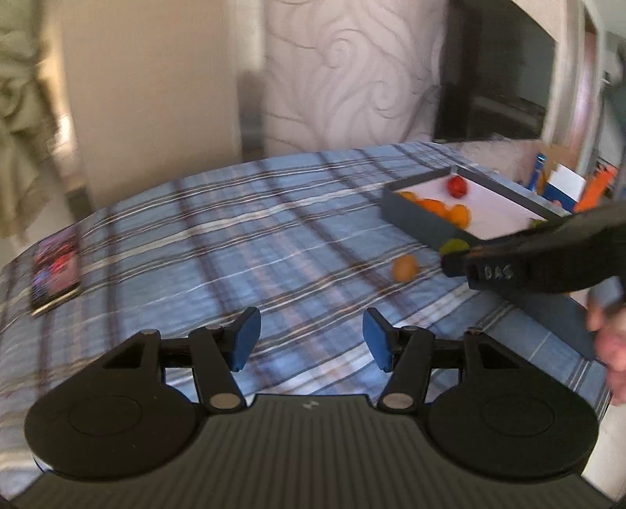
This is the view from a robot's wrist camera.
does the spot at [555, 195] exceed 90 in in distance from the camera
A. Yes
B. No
B. No
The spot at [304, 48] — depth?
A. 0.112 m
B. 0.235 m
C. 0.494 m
C. 0.494 m
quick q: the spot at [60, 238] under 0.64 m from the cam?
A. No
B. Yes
B. Yes
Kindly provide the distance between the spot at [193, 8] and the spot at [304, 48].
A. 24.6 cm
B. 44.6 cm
A. 24.6 cm
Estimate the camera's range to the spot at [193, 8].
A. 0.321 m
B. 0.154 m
A. 0.321 m
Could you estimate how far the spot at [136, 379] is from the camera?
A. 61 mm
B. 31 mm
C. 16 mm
A. 61 mm
